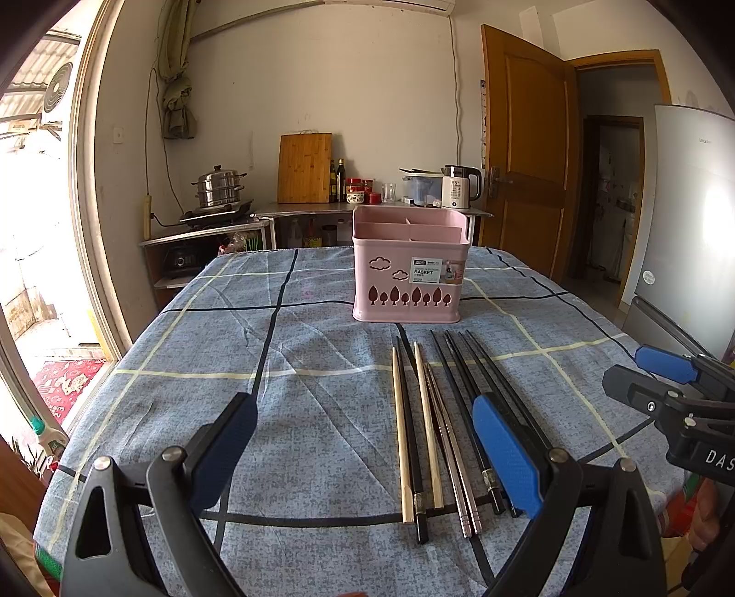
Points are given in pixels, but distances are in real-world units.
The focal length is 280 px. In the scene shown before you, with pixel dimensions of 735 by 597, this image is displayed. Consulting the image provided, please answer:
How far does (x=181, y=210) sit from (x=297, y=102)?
98.3cm

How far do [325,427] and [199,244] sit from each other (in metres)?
1.442

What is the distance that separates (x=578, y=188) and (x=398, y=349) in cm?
199.3

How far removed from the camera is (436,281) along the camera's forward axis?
1.131 feet

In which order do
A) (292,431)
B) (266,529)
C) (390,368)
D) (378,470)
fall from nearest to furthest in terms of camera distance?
(266,529) → (378,470) → (292,431) → (390,368)

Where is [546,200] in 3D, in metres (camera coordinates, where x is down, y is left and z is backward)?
(-0.719, -1.143, -1.389)

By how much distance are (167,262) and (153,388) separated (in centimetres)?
138.1

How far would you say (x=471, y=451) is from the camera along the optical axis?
0.192 meters

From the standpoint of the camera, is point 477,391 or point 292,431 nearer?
point 292,431

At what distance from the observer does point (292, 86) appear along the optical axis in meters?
1.235

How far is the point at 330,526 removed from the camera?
0.139 metres

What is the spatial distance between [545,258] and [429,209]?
1655 mm

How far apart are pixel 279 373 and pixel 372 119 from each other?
167.6 cm

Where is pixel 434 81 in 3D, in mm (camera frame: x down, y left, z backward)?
(-1488, -452, -1286)

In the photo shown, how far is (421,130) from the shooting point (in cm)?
145.2

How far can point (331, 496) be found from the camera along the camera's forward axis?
15.9cm

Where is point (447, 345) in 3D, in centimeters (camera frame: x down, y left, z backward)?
(3.4, -9.8, -31.8)

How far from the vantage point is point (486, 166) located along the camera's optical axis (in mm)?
1294

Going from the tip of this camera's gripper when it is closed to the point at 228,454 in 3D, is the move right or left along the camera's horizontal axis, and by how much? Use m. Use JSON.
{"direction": "left", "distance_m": 0.044}

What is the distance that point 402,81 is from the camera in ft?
4.200

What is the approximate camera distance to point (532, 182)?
4.340ft

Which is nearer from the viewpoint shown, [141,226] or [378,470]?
[378,470]

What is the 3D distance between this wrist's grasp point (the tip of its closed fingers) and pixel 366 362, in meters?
0.160

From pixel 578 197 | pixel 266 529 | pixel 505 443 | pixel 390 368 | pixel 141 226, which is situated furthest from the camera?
pixel 578 197

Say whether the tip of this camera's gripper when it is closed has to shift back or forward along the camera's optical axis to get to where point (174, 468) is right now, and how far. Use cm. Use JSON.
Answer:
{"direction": "back", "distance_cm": 7.5}

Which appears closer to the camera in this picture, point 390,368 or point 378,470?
point 378,470

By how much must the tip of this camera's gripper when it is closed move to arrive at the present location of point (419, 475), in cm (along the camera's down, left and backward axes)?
(7.7, -4.0, -4.4)
